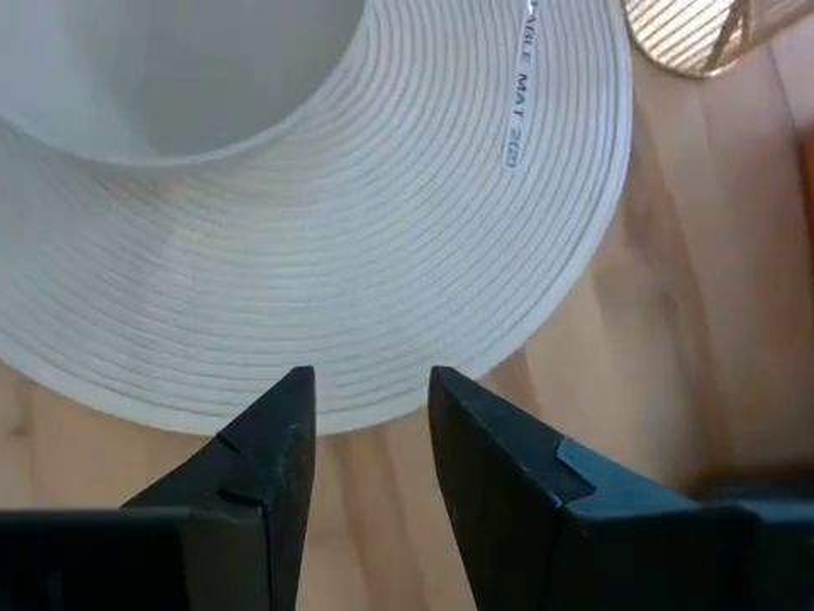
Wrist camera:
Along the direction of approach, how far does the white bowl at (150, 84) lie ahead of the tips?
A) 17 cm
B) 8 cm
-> A
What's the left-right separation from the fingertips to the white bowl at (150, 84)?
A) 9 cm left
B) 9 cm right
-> A
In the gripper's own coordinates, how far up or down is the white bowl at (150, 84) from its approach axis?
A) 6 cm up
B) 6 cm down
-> A
